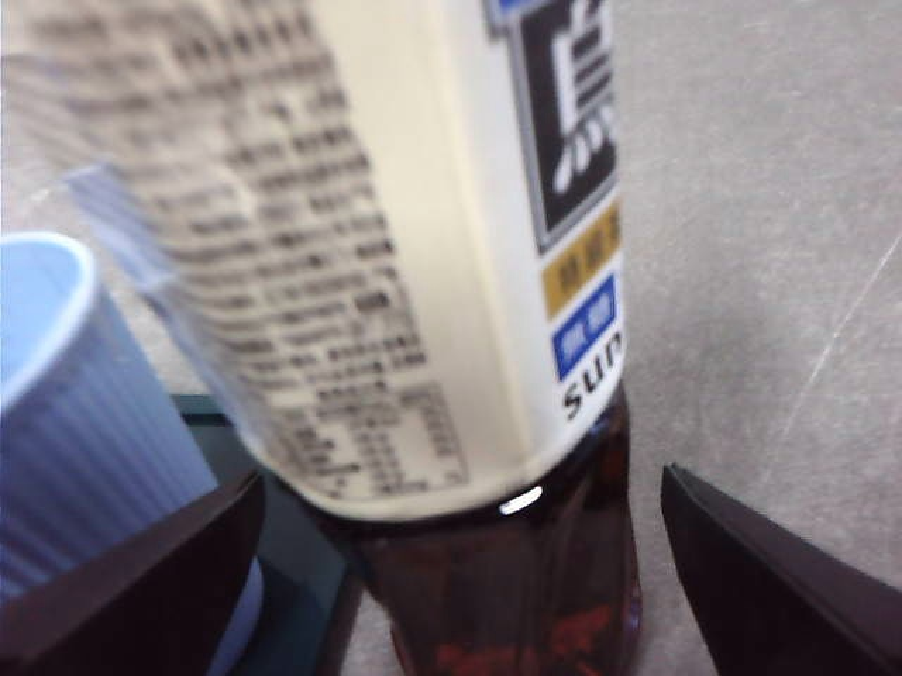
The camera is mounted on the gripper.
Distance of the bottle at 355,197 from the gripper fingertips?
roughly 3.2 in
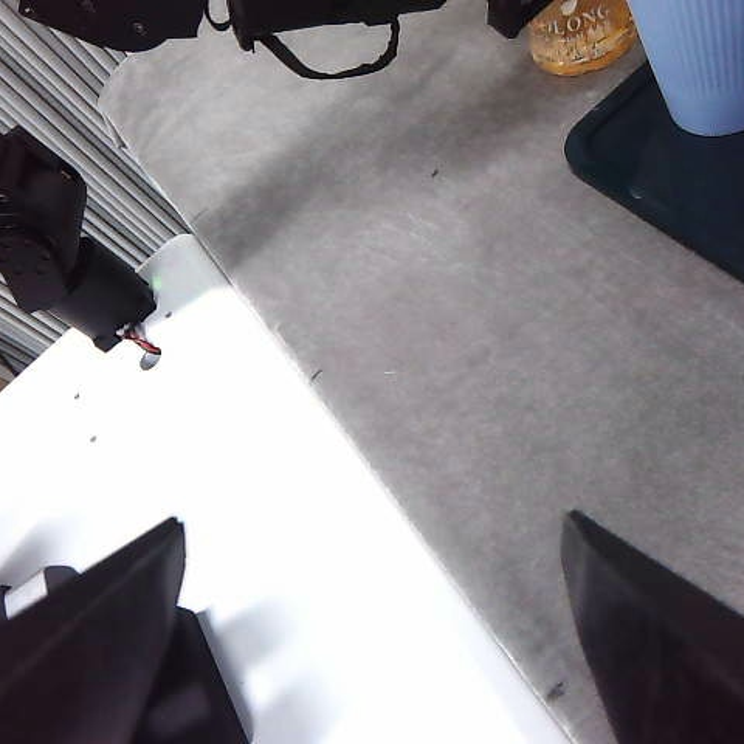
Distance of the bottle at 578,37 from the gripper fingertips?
roughly 15.1 in
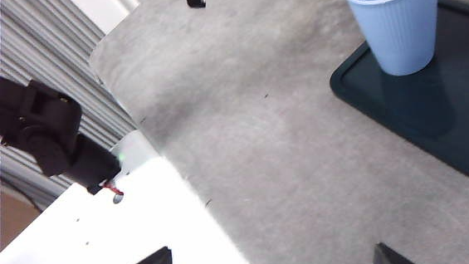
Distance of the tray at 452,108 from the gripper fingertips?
roughly 11.7 in
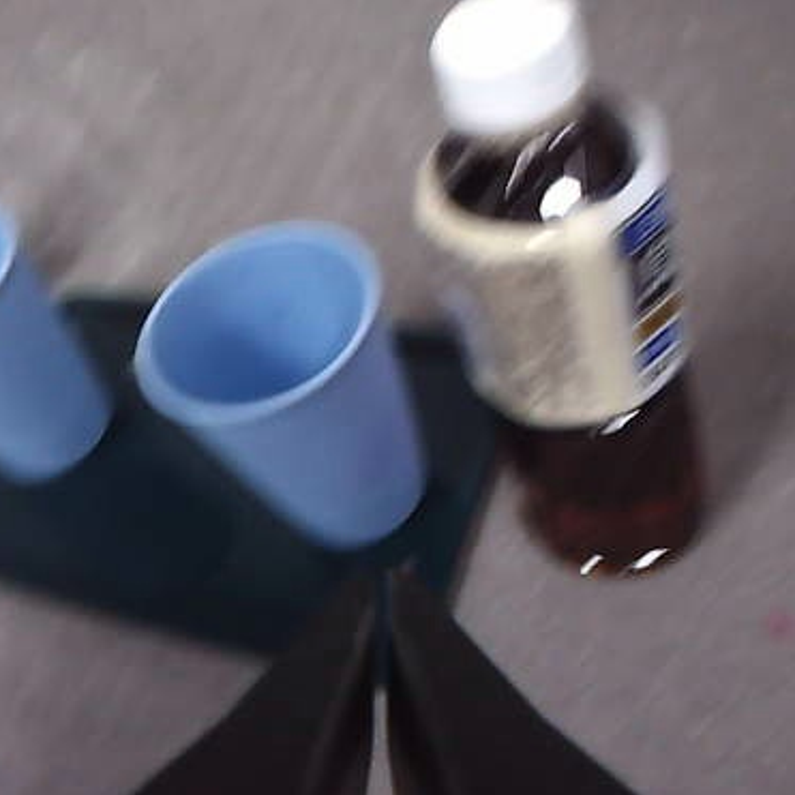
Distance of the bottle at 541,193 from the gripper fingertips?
roughly 4.7 in
